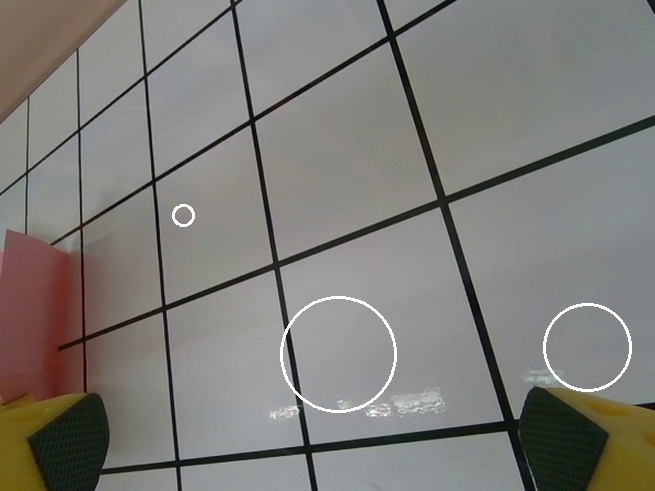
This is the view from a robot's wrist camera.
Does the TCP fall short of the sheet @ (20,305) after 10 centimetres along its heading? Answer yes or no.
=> yes
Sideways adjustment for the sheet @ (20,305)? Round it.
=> 23 centimetres left
